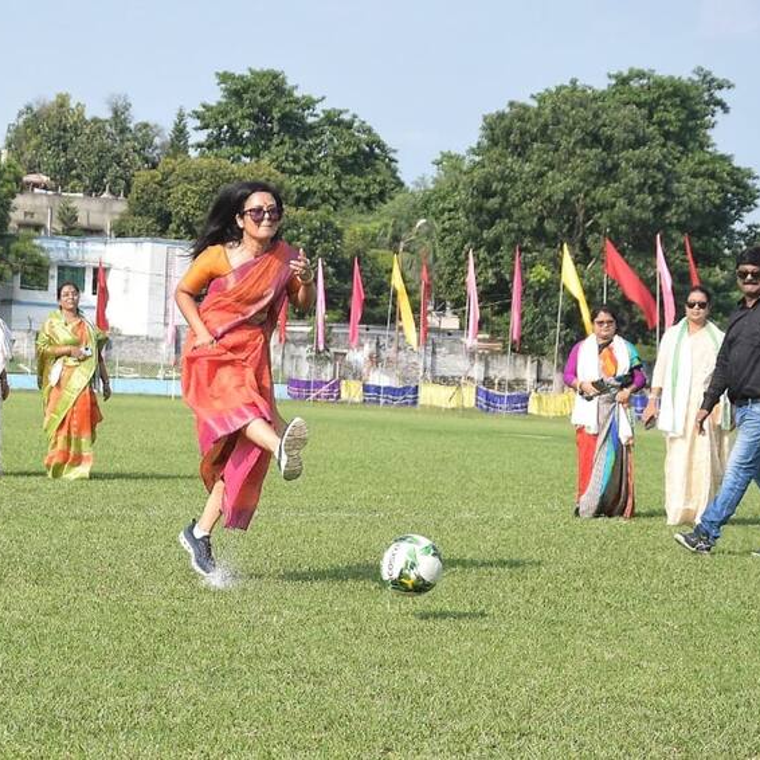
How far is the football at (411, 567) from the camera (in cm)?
707.0
